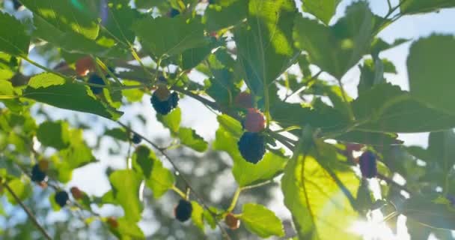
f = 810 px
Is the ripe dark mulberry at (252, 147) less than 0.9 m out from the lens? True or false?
True.
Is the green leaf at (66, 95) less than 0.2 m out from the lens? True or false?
False.
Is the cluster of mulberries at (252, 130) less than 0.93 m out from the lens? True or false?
True.
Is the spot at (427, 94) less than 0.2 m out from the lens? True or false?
False.
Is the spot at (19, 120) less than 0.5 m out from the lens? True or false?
False.
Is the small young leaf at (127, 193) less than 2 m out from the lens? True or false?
True.
